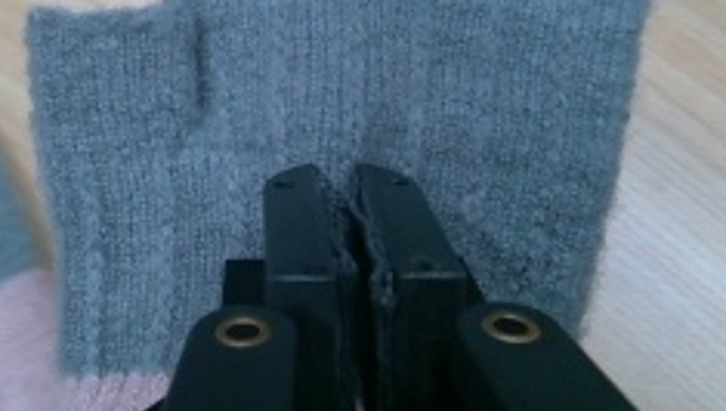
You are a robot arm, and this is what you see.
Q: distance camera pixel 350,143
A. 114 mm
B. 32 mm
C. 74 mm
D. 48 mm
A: A
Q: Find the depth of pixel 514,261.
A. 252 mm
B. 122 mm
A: B
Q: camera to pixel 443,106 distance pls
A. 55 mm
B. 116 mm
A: B
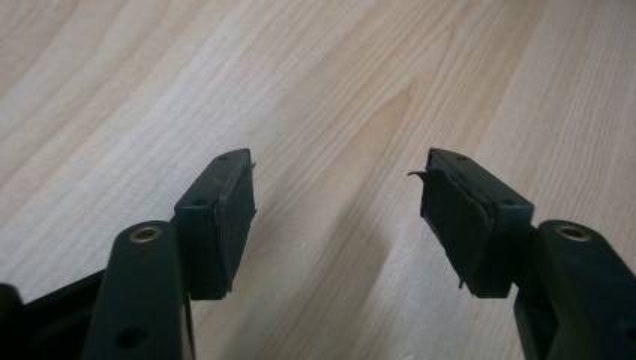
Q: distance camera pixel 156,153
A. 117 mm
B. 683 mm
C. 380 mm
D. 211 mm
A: A
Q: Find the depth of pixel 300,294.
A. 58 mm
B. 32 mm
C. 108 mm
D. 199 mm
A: C
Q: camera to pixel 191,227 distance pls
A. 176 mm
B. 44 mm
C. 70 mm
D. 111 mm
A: C
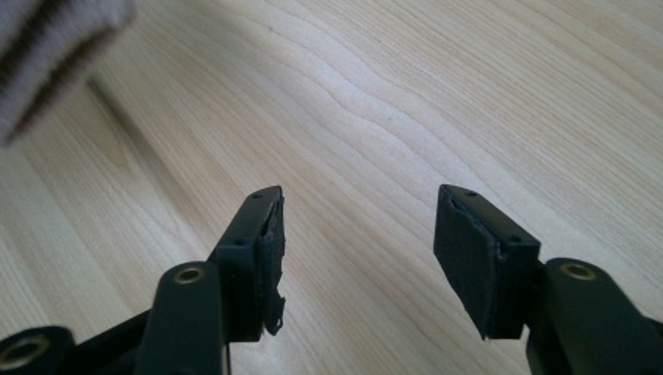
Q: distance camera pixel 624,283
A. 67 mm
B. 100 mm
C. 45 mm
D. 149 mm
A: D
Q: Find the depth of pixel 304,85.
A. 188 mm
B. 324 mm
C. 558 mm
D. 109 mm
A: A
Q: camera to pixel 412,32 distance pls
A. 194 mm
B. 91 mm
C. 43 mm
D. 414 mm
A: A
